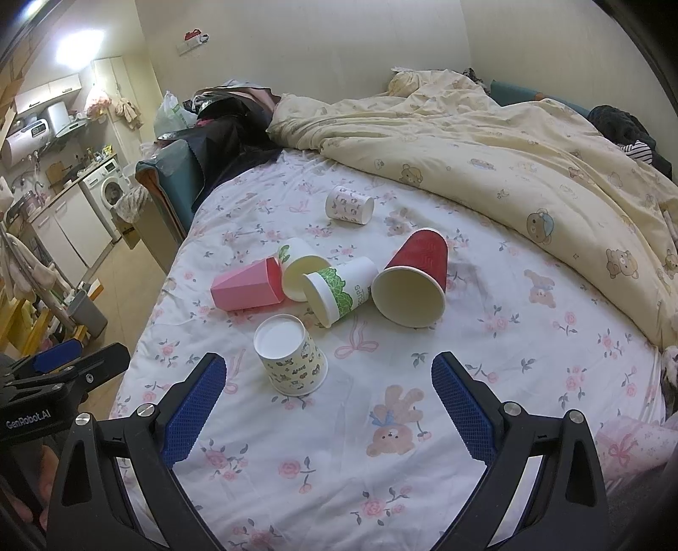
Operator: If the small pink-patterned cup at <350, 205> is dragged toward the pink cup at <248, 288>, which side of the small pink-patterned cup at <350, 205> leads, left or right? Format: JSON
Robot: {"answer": "left"}
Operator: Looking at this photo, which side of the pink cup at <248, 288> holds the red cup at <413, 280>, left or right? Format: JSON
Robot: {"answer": "right"}
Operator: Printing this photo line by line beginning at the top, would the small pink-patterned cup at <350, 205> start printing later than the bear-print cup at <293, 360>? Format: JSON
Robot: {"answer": "no"}
